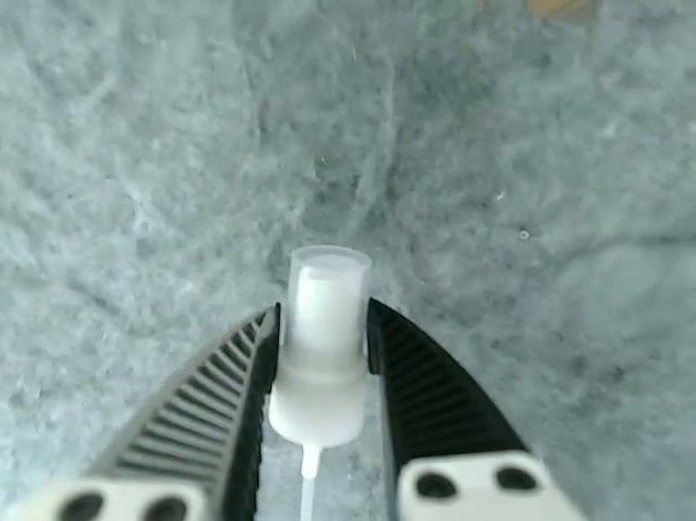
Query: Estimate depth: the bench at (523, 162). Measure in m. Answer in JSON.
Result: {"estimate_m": 0.158}
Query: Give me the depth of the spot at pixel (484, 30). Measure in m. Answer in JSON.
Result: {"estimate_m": 0.152}
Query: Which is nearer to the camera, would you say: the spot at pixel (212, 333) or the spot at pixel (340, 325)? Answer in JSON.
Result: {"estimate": "spot at pixel (340, 325)"}
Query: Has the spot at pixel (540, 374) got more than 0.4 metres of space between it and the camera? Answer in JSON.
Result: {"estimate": false}
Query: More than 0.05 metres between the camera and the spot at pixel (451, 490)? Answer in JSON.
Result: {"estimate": true}
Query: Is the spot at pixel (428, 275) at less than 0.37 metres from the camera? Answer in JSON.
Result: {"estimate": true}
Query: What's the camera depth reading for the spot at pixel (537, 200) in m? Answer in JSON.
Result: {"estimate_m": 0.160}
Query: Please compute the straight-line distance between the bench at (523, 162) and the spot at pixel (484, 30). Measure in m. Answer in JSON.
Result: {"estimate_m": 0.042}
